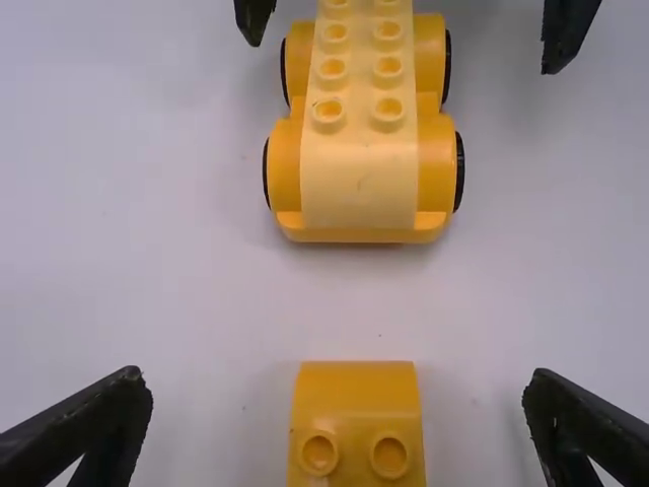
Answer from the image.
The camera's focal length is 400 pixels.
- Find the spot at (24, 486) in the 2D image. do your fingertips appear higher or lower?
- The fingertips are higher in the 2D image.
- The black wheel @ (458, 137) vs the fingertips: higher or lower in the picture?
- In the picture, the black wheel @ (458, 137) appears higher than the fingertips.
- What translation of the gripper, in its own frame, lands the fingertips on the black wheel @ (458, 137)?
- Go 38 millimetres right, 50 millimetres up and 52 millimetres forward.
